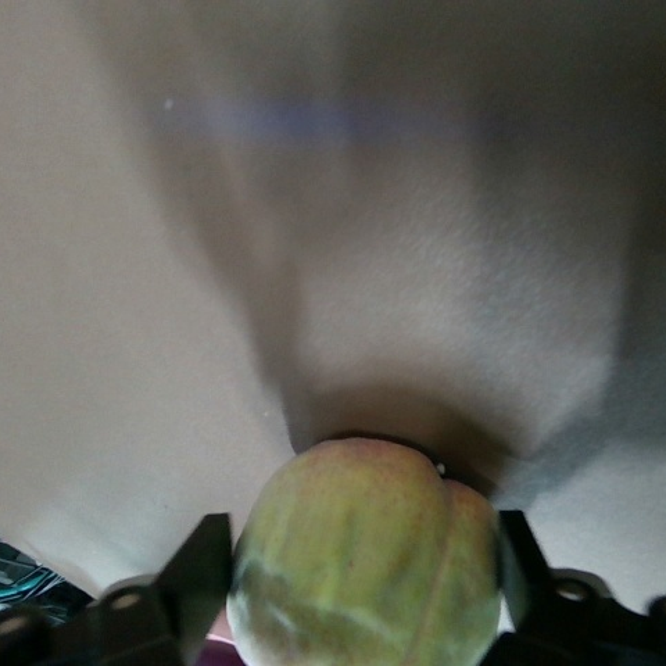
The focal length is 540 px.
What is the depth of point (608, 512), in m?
0.155
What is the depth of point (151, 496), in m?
0.284
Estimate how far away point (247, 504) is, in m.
0.250
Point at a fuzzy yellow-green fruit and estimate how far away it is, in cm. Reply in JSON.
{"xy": [365, 568], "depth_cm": 12.3}
